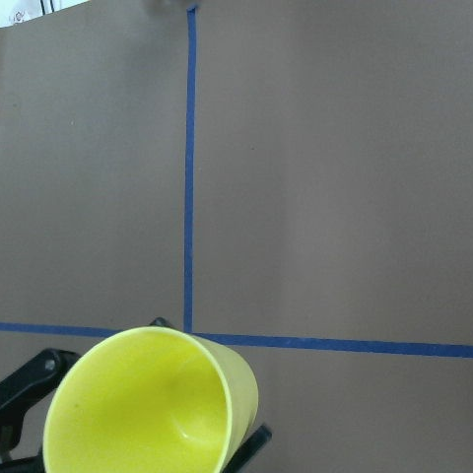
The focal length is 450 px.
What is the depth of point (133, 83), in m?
0.518
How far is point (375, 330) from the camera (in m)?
0.388
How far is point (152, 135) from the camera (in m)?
0.501
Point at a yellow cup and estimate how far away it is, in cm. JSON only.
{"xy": [160, 399], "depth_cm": 23.7}
